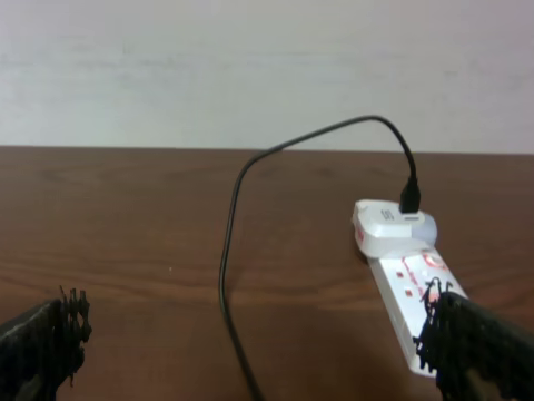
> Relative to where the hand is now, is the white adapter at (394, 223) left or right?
right
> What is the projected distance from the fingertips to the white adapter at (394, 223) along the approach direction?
21.8 centimeters
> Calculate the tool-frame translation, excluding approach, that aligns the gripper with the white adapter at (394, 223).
right: 13.5 centimeters, then down: 8.5 centimeters
